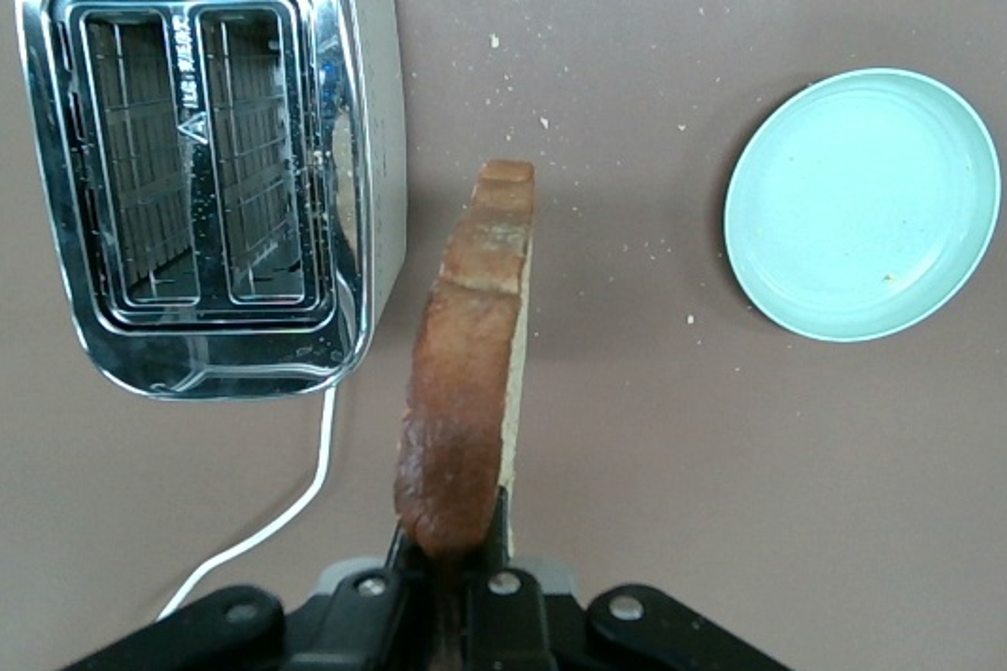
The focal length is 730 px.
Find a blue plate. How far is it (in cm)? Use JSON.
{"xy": [862, 203], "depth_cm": 53.7}
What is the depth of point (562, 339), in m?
0.564
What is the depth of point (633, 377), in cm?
57.3
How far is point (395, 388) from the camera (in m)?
0.572
